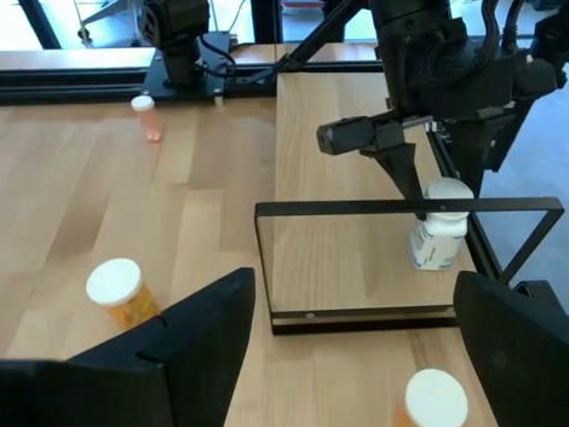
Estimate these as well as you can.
In image terms, the vertical direction the white bottle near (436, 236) must move to reach the white cap near (436, 398) is down.
As seen in the photo, from the white bottle the gripper is off to the left.
To align with the gripper, the white cap near (436, 398) must be shifted in the image frame to the left.
